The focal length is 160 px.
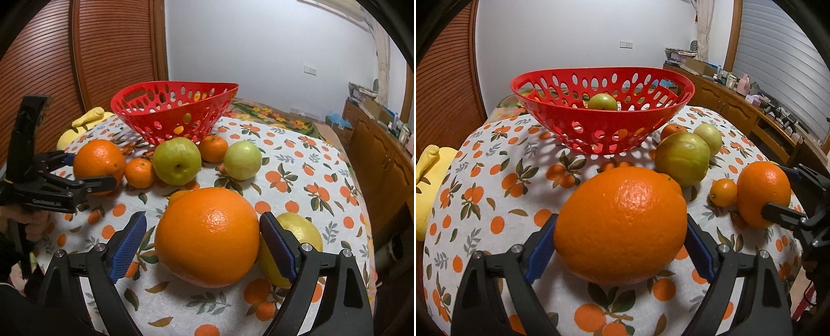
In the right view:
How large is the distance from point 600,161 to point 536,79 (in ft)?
0.563

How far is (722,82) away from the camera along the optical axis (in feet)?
4.354

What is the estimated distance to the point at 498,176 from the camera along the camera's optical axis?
169mm

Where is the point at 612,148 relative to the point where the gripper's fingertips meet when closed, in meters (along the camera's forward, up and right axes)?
(0.054, 0.062, -0.010)

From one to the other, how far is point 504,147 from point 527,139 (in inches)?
1.77

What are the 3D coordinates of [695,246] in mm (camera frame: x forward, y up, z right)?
(79, -44, 43)

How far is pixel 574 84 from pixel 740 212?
1.111 feet

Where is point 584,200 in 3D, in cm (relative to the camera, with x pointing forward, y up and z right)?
(8.0, -1.5, -1.9)

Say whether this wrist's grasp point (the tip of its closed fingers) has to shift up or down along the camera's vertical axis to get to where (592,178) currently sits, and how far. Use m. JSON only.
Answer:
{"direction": "up", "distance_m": 0.030}

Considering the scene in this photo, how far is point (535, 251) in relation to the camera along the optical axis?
0.064 metres

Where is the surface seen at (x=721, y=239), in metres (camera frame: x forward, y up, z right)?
(0.136, -0.074, 0.110)

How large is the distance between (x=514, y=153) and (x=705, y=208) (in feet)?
0.902

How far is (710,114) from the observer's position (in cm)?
38.8

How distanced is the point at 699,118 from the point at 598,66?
1889 millimetres

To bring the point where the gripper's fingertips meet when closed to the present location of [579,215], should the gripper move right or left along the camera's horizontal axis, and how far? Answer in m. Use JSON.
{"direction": "left", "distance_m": 0.021}

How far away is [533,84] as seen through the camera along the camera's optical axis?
192 mm

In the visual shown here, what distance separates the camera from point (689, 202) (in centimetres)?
17.1

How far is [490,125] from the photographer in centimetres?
26.0

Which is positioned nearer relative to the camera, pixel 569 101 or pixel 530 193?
pixel 530 193

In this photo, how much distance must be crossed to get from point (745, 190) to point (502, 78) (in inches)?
93.52

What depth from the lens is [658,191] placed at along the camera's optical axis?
0.266 ft

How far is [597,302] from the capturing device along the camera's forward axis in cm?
9.2

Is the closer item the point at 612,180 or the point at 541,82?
the point at 612,180

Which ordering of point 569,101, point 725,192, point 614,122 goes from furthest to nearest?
point 569,101, point 725,192, point 614,122

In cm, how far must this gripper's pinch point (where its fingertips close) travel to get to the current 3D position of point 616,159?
9.4

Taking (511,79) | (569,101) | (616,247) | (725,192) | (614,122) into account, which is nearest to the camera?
(616,247)

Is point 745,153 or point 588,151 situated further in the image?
point 745,153
